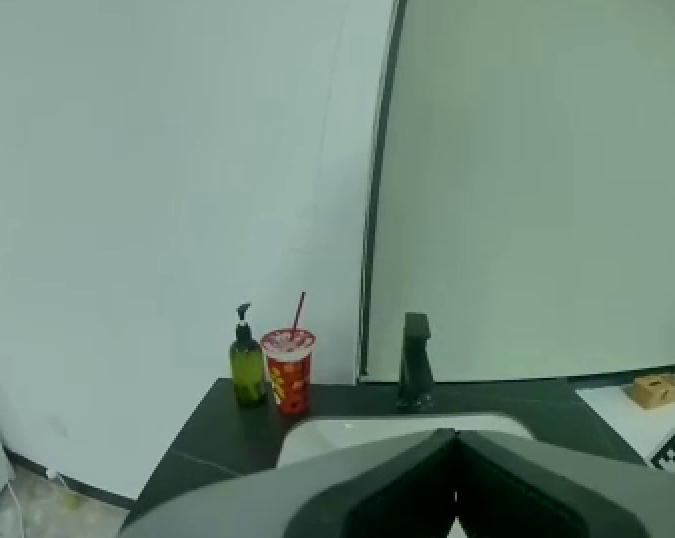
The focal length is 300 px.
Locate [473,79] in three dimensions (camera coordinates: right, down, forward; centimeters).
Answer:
(33.5, -53.5, 69.6)

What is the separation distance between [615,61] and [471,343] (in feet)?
3.521

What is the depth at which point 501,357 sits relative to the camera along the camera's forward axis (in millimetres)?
874

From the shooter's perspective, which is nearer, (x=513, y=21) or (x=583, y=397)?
(x=513, y=21)

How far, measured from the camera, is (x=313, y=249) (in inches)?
25.70

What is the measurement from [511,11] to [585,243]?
2.513 feet

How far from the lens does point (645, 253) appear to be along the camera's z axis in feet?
2.301

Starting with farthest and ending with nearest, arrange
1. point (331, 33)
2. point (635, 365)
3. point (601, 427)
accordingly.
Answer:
1. point (635, 365)
2. point (331, 33)
3. point (601, 427)

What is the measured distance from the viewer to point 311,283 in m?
0.670

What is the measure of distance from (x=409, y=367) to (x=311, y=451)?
0.718 feet

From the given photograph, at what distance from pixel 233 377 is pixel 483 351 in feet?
2.431

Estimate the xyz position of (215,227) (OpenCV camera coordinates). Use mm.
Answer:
(-259, -88, 663)

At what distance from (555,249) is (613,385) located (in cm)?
77.0

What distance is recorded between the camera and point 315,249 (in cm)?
65.3

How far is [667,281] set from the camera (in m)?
0.703

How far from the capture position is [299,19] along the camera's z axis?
1.814 ft

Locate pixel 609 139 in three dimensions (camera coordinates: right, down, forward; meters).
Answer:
(0.812, -0.442, 0.649)

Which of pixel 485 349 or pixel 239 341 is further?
pixel 485 349

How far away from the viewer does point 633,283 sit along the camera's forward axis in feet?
2.412

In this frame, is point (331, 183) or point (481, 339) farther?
point (481, 339)

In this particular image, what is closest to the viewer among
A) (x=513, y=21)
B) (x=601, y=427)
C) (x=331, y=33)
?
(x=601, y=427)

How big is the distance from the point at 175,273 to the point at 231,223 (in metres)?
0.179

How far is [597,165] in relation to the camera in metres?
0.676
